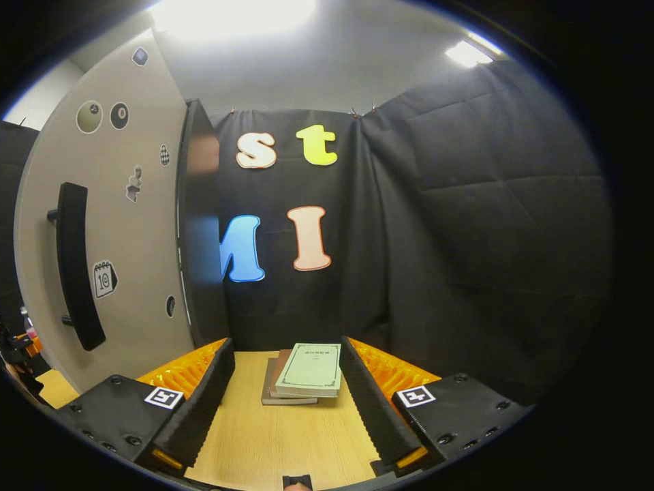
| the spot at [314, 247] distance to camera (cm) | 89 |
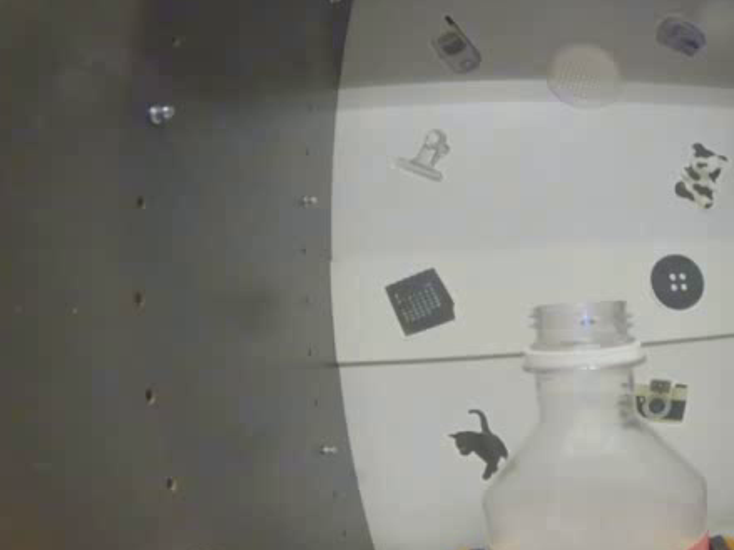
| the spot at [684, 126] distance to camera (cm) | 37 |
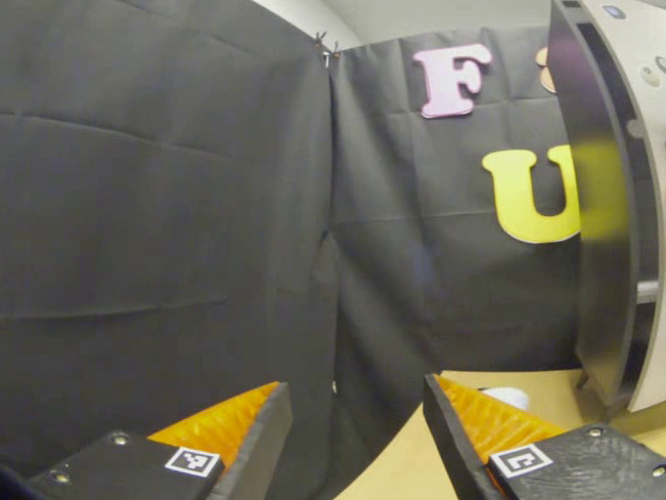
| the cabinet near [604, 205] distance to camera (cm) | 47 |
